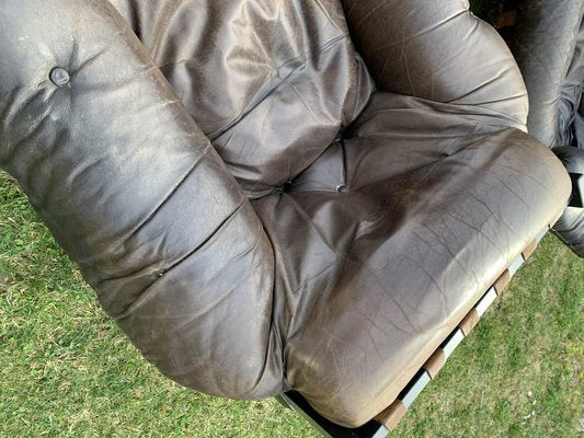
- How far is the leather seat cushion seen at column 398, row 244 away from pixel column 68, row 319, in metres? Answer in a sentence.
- The estimated distance from pixel column 68, row 319 to the leather seat cushion seen at column 398, row 244 is 0.78 m.
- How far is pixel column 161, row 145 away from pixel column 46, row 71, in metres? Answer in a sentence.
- The estimated distance from pixel column 46, row 71 to pixel column 161, row 145 is 0.18 m.
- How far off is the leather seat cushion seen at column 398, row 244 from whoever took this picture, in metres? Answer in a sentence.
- The camera sees the leather seat cushion seen at column 398, row 244 at a depth of 1.36 m.
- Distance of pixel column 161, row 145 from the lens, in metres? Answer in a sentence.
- Pixel column 161, row 145 has a depth from the camera of 1.23 m.
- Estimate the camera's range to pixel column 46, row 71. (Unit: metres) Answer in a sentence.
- Seen from the camera, pixel column 46, row 71 lies at a depth of 1.17 m.
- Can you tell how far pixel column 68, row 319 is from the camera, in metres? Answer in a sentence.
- Along the camera's viewing axis, pixel column 68, row 319 is 1.80 m out.
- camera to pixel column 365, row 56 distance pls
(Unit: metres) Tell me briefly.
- Pixel column 365, row 56 sits 1.70 m from the camera.
